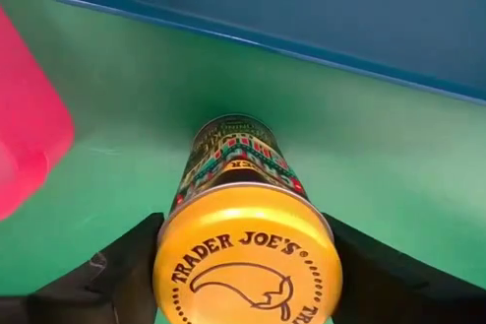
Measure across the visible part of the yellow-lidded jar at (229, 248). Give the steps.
Actual size ~ 4.5 cm
Edge pixels: (156, 294), (306, 201)
Size in the image = sqrt((306 - 156)**2 + (294 - 201)**2) = 176 px
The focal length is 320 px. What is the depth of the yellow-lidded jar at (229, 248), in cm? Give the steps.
Depth = focal length * actual size / size in the image = 320 * 4.5 / 176 = 8.2 cm
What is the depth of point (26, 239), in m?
0.211
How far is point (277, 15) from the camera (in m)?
0.156
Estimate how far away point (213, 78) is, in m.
0.170
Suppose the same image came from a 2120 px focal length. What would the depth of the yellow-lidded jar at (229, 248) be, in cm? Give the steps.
Depth = focal length * actual size / size in the image = 2120 * 4.5 / 176 = 54.2 cm
